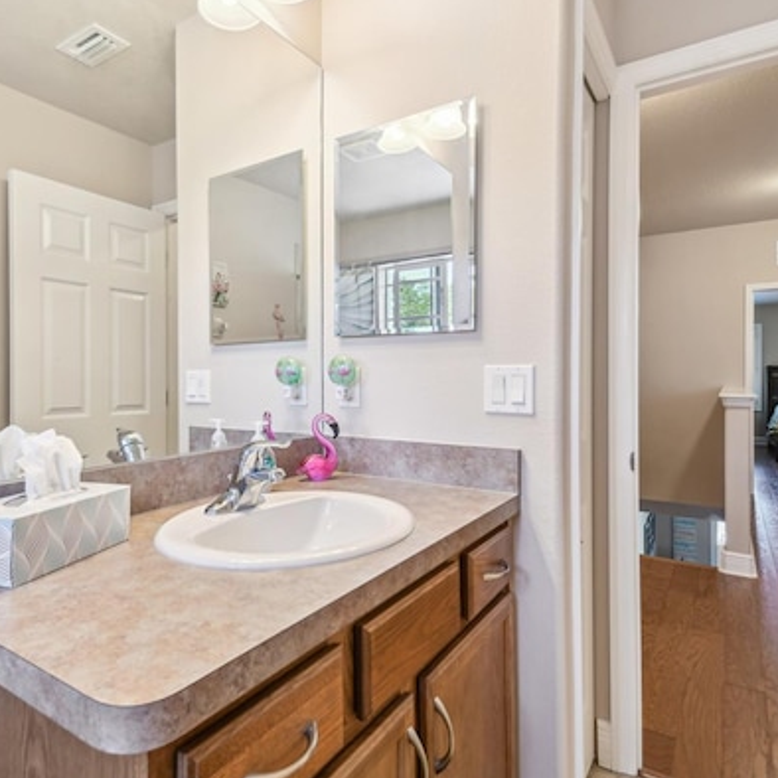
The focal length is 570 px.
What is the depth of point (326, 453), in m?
1.506
